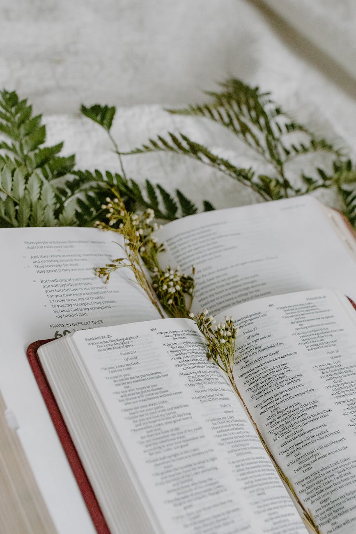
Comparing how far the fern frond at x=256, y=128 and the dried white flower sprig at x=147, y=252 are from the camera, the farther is the fern frond.
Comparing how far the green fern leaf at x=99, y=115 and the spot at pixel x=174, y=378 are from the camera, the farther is the green fern leaf at x=99, y=115.
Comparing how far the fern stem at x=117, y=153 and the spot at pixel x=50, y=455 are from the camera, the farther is the fern stem at x=117, y=153.
